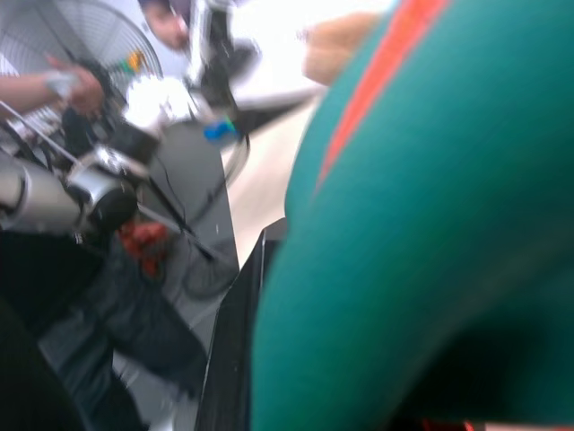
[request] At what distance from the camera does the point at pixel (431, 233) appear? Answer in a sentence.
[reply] The point at pixel (431, 233) sits 4.8 cm from the camera.
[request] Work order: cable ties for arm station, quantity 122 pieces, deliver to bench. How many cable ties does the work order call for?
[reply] 122 pieces
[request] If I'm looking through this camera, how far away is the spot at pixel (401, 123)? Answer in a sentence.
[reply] Relative to the camera, the spot at pixel (401, 123) sits at a depth of 4.9 cm.
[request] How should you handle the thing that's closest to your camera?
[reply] Grip it gently and move slowly, since it blocks much of your view.
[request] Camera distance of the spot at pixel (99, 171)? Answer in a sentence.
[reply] From the lens, the spot at pixel (99, 171) is about 41.5 cm away.
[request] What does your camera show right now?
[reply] A large, blurry teal object with an orange stripe fills the right side, with a pale tabletop, robotic equipment, a fan and parts of people behind it on the left.
